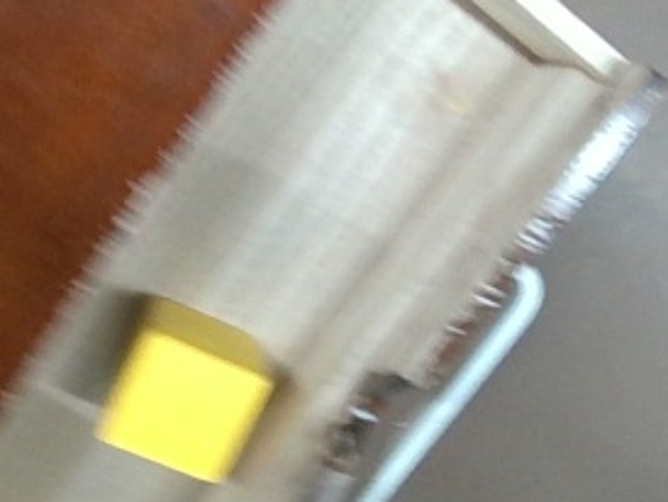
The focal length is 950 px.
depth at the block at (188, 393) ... 0.357 metres
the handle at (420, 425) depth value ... 0.363 metres
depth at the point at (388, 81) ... 0.396 metres
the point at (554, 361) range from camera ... 0.562 metres
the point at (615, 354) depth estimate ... 0.566 metres
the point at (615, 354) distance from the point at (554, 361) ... 0.037 metres
